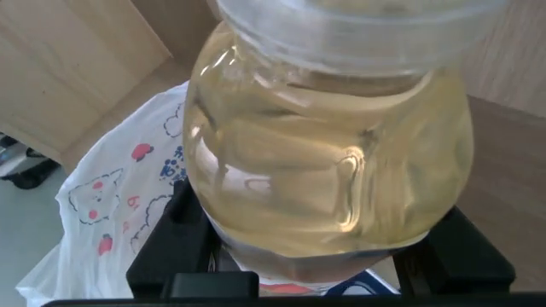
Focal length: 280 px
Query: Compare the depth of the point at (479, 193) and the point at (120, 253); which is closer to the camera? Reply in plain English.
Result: The point at (479, 193) is closer to the camera.
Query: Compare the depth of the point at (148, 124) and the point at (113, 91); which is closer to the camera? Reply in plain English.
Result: The point at (148, 124) is closer to the camera.
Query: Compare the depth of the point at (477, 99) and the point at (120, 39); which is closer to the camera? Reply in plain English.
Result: The point at (477, 99) is closer to the camera.
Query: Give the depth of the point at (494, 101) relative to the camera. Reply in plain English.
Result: The point at (494, 101) sits about 33.6 cm away.
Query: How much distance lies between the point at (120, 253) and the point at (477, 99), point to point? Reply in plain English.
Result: About 48.8 cm apart.
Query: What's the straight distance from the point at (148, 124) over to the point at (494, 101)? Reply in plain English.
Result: I'd say 40.9 cm.
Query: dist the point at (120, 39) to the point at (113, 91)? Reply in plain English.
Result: It's about 11.3 cm.
